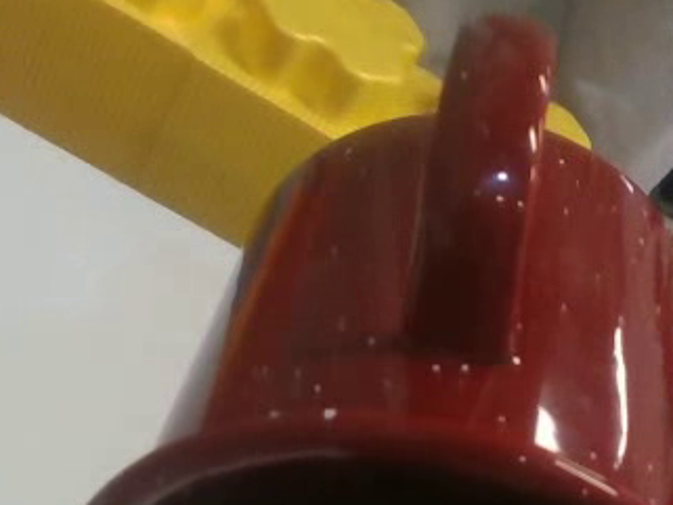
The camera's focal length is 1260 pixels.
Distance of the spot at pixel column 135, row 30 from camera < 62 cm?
no

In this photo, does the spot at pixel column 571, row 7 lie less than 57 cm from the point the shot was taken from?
no

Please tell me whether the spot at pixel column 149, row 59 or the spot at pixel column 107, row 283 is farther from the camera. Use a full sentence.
Between the spot at pixel column 149, row 59 and the spot at pixel column 107, row 283, the greater distance from the camera belongs to the spot at pixel column 149, row 59.

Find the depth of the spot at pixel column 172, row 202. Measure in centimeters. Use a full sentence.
The spot at pixel column 172, row 202 lies at roughly 98.1 cm from the camera.

